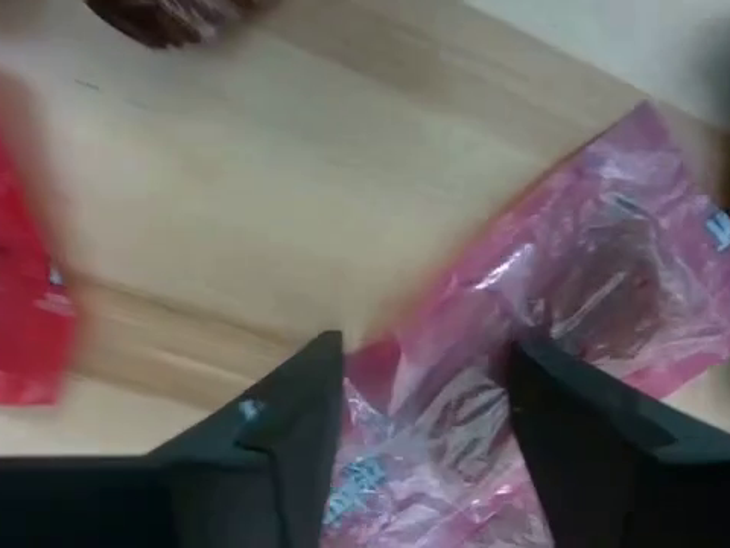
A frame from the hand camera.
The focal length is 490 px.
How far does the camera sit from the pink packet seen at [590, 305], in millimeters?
105 mm
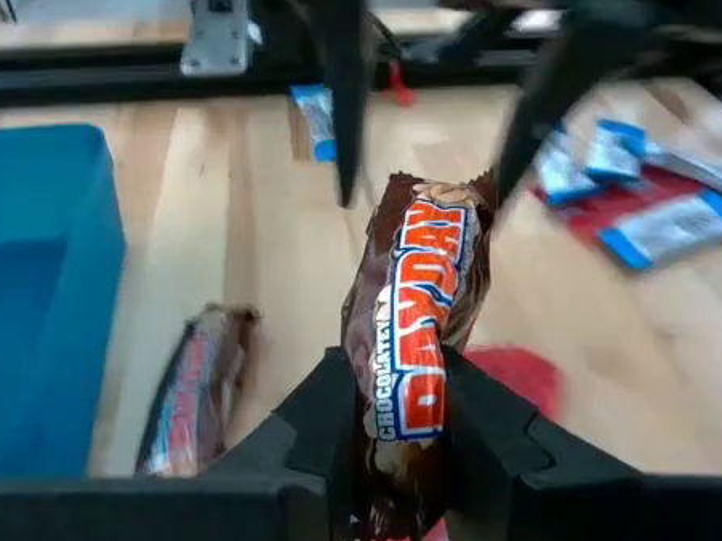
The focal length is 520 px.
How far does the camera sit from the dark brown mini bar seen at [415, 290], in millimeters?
92 mm
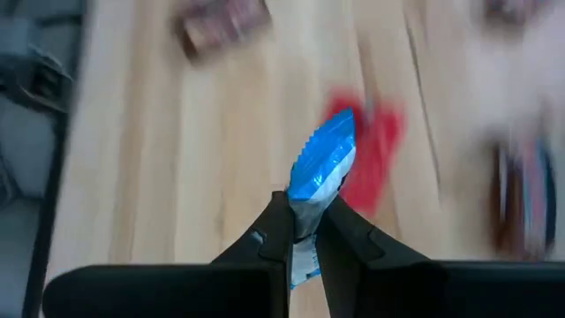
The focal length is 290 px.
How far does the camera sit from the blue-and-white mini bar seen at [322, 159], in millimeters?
93 mm
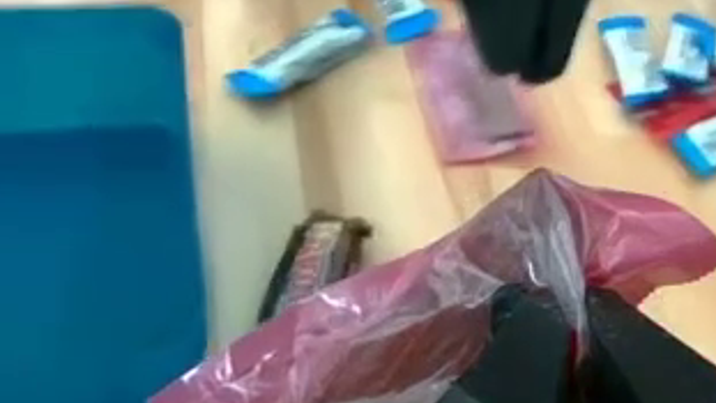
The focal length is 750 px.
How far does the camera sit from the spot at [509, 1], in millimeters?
116 mm
